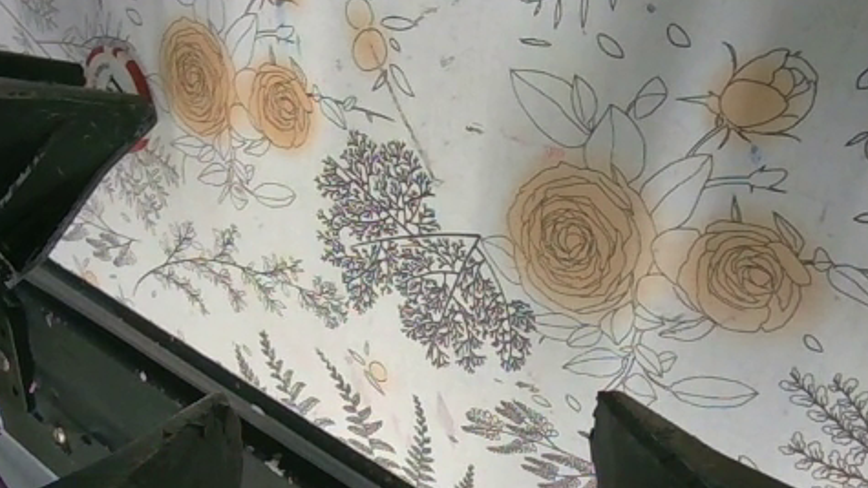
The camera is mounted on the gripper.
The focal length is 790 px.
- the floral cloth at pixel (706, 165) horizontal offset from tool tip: Right: 6.3 centimeters
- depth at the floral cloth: 17.2 centimeters
